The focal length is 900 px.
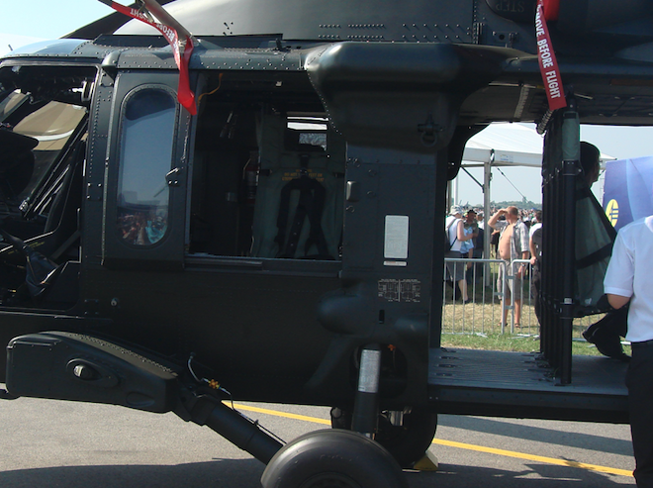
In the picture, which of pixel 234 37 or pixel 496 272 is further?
pixel 496 272

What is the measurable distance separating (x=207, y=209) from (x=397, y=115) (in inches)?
62.5

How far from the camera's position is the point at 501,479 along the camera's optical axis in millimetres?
6767

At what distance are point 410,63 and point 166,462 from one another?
3560 mm

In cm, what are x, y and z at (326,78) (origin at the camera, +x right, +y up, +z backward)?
(-1, 89, -485)

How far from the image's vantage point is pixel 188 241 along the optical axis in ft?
16.4

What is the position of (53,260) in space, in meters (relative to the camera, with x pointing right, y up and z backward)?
(-1.77, -0.11, -5.73)

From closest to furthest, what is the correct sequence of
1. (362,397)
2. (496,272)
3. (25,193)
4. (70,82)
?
(362,397) → (70,82) → (25,193) → (496,272)

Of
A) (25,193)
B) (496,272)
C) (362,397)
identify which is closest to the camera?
(362,397)

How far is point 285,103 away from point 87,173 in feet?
4.76

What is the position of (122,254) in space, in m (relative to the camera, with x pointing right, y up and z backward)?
(-1.15, -0.06, -4.98)

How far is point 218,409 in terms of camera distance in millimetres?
4943

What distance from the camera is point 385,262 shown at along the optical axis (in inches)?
195

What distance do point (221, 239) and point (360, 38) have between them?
1.61 m

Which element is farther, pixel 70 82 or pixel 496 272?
pixel 496 272

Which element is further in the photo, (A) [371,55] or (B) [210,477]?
(B) [210,477]

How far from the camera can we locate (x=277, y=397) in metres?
5.32

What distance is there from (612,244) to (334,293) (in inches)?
67.6

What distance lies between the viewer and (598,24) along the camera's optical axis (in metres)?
5.03

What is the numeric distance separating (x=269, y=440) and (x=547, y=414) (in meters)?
1.50

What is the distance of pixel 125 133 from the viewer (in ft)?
16.6

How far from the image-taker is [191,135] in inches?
197

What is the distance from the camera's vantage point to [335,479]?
4.47 m
